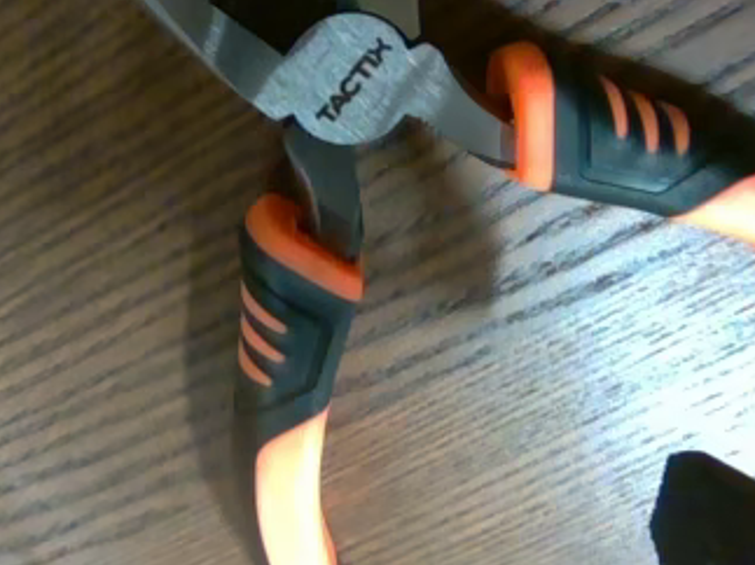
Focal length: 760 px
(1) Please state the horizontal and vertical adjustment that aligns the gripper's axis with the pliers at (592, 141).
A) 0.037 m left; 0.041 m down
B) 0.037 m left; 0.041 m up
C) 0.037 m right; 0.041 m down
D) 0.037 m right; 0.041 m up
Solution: D
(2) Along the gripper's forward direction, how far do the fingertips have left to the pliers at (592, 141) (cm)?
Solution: 1.6 cm
